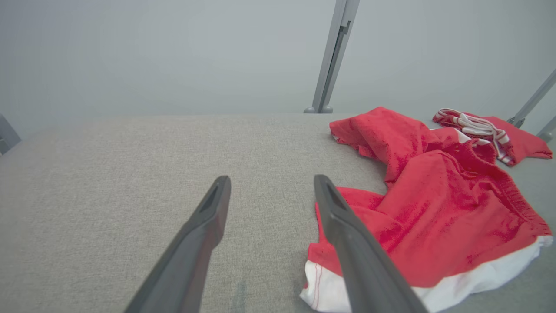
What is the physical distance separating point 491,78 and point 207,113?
41.04 inches

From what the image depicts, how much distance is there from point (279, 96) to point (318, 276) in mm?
568

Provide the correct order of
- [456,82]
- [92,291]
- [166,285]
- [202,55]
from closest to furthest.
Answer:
[166,285] < [92,291] < [202,55] < [456,82]

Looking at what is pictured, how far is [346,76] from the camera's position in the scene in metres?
0.685

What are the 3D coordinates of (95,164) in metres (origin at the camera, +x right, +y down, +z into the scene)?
(-0.238, 0.016, 0.275)

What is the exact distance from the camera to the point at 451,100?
81.8 cm

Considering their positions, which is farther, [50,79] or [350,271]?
[50,79]

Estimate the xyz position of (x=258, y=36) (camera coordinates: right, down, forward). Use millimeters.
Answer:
(-47, -295, 545)

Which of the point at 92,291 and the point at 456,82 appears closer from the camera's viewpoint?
the point at 92,291

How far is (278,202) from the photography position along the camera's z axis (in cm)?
24.5

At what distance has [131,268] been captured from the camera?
0.181 metres

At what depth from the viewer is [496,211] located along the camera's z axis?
0.774 feet

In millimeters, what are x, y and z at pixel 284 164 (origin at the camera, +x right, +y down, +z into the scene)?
(10, 17, 296)

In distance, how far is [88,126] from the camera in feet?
1.147

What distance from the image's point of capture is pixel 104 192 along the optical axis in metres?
0.240

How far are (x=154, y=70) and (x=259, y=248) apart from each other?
1.774 ft

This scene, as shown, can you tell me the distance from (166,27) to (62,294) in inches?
20.65

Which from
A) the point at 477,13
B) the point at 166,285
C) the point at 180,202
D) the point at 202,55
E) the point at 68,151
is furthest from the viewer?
the point at 477,13

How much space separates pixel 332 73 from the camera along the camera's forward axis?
670 millimetres

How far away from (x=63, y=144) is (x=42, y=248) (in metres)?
0.185

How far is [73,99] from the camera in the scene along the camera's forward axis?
53.7cm

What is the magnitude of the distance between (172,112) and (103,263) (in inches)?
20.31

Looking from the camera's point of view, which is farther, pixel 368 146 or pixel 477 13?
pixel 477 13
